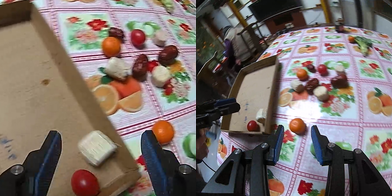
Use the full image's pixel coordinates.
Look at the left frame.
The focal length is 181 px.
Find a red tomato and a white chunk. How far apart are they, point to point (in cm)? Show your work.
Red tomato: at (84, 184), depth ≈ 16.7 cm
White chunk: at (97, 152), depth ≈ 18.2 cm
Difference across the image ≈ 3.4 cm
Depth difference = 18.2 - 16.7 = 1.5 cm
Distance = √(difference across the image² + depth difference²) = √(3.4² + 1.5²) = 3.7 cm
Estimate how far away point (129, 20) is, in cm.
36.1
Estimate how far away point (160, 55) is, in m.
0.310
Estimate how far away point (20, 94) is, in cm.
21.5
